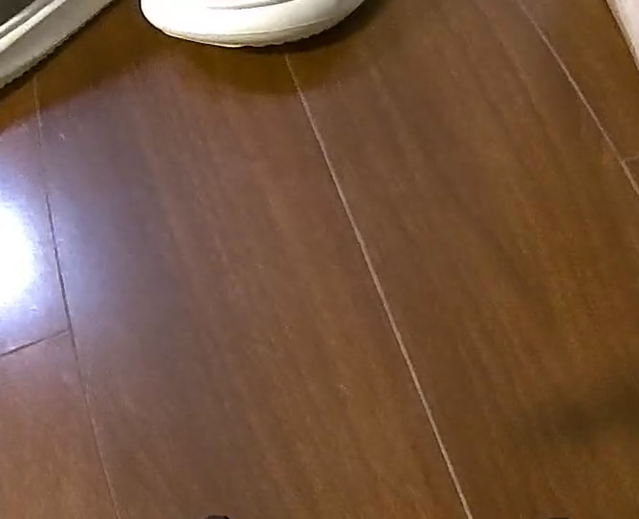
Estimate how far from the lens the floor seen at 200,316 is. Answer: About 0.324m from the camera.
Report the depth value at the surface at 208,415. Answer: Somewhere near 0.305m.
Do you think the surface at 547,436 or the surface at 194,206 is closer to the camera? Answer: It's the surface at 547,436.
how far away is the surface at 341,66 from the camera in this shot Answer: About 0.380m from the camera.
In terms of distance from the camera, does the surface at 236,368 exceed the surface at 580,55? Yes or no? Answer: no
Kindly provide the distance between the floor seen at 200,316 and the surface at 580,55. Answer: The distance is about 0.250m.
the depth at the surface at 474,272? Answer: The camera is 0.324m from the surface at 474,272.
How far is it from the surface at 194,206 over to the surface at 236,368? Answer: It's about 0.086m.
